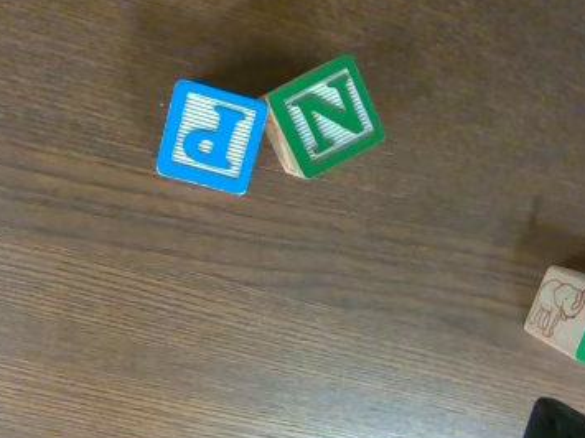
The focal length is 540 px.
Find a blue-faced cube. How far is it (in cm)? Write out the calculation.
Pixel: (216, 119)
Endpoints: (199, 185), (223, 91)
Apparent size = √((223 − 199)² + (185 − 91)²) = 97 px
Actual size ≈ 3.0 cm
Distance from the camera = focal length × actual size / apparent size = 540 × 3.0 / 97 = 16.7 cm
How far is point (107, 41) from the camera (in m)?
0.187
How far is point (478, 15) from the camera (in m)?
0.198
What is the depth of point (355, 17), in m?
0.194
